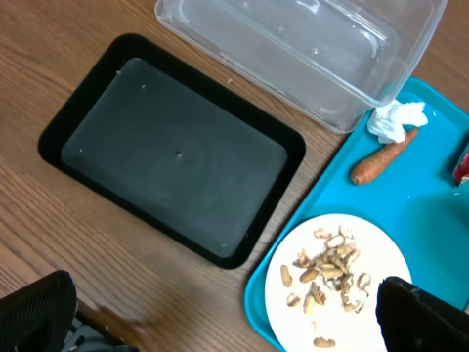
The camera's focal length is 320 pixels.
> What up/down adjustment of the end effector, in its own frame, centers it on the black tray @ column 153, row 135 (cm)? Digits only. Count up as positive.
-5.7
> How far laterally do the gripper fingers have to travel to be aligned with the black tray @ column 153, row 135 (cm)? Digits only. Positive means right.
-9.2
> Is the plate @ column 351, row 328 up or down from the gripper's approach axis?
down
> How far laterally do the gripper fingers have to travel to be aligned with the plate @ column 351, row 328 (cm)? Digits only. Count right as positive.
+15.1
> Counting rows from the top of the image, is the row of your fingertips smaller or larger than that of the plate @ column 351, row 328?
smaller
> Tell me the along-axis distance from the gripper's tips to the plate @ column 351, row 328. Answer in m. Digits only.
0.193
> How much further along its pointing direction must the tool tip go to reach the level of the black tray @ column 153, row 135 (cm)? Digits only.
31.0
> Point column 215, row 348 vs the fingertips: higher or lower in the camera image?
lower
